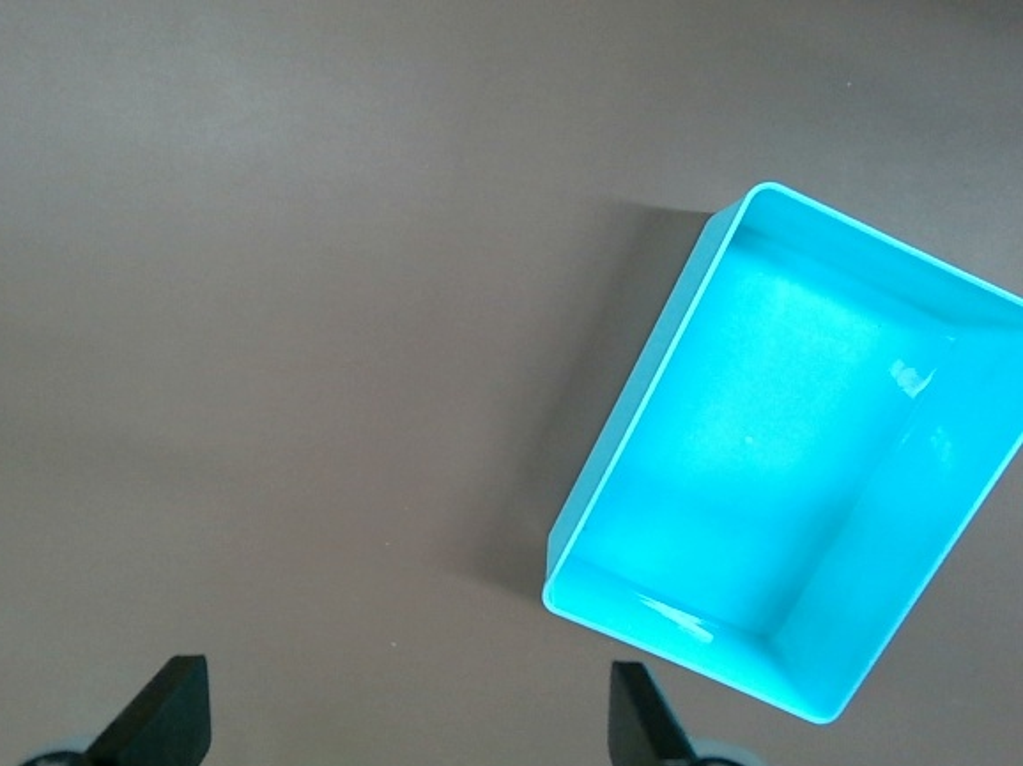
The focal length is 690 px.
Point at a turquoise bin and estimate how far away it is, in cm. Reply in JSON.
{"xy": [813, 428], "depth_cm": 55.5}
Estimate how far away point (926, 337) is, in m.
0.54
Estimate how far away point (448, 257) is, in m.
0.54
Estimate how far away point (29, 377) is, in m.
0.57
